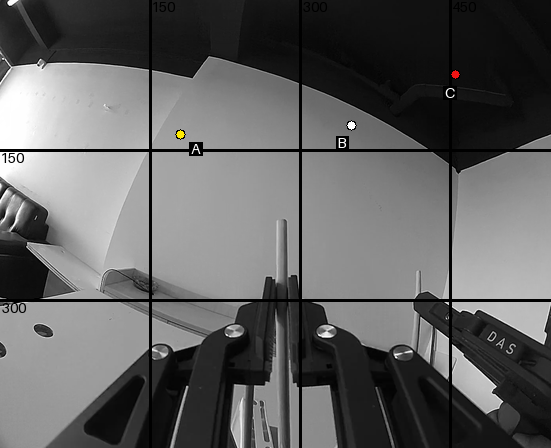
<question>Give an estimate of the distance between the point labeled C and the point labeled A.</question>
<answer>2.32 m.</answer>
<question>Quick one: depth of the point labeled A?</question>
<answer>1.59 m.</answer>
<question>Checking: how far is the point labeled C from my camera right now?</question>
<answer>1.34 m.</answer>
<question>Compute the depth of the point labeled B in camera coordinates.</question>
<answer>1.82 m.</answer>
